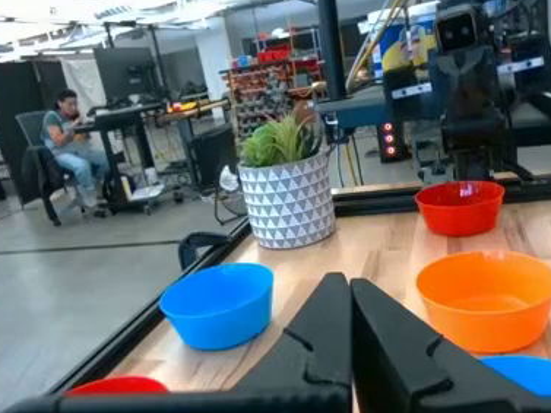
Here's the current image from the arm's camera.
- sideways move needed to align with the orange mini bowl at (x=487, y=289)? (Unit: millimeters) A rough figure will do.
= right by 138
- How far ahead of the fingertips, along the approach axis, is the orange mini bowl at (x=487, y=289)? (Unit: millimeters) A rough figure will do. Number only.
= 259
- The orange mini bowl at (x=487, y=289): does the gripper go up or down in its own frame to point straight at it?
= down
